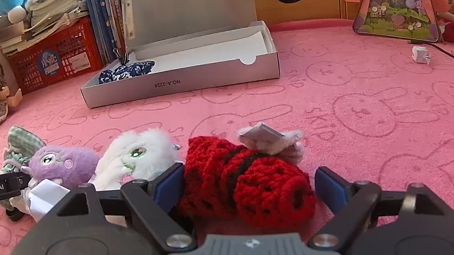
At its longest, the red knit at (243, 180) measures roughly 7 centimeters.
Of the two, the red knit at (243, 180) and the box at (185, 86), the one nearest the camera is the red knit.
